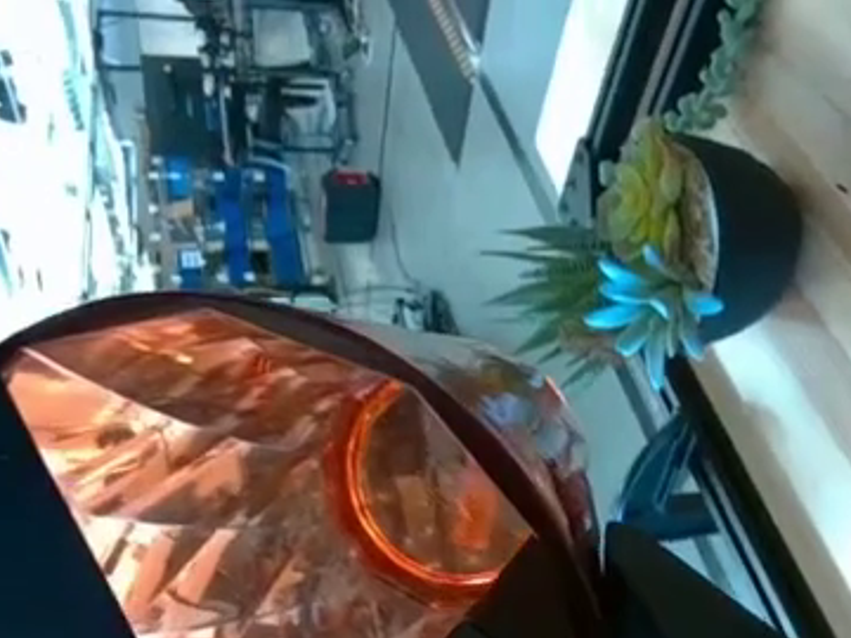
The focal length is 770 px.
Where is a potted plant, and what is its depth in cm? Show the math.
Position in the image: (651, 282)
Endpoints: (619, 153), (776, 297)
Apparent size = √((776 − 619)² + (297 − 153)²) = 213 px
True size ≈ 9.8 cm
Distance from the camera = focal length × true size ÷ apparent size = 770 × 9.8 ÷ 213 = 35.4 cm
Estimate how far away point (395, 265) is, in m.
4.745
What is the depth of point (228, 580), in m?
0.141
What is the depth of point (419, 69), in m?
3.789
